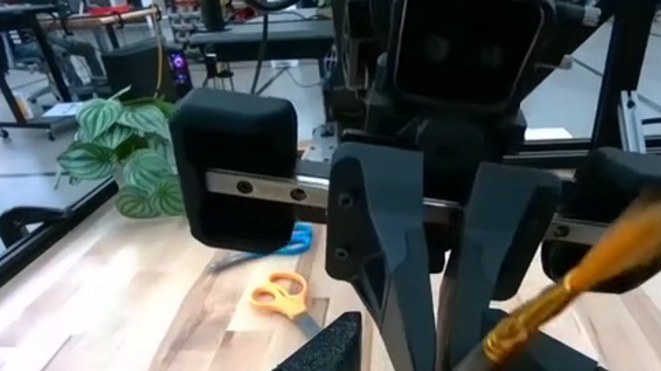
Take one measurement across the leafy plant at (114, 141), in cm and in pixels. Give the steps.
Actual size ≈ 15.0 cm
Edges: (110, 98), (123, 213)
Apparent size = sqrt((123 - 110)^2 + (213 - 98)^2) = 116 px
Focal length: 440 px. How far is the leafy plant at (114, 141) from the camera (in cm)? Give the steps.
Distance from the camera = focal length * actual size / apparent size = 440 * 15.0 / 116 = 56.9 cm
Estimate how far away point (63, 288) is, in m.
0.461
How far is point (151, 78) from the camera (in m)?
3.976
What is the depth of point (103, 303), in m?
0.434
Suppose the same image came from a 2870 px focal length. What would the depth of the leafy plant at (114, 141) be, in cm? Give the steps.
Distance from the camera = focal length * actual size / apparent size = 2870 * 15.0 / 116 = 371.1 cm
